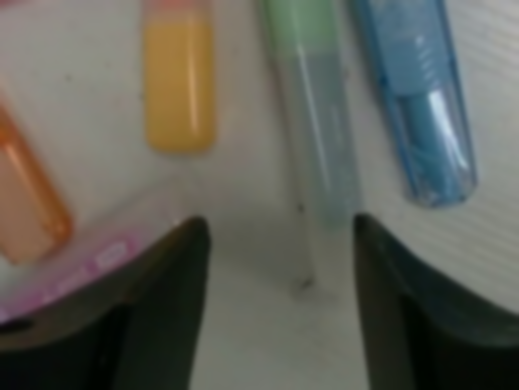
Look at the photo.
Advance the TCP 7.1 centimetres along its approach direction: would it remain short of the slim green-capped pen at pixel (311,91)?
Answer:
No
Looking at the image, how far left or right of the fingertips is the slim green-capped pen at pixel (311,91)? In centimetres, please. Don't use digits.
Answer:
Right by one centimetre
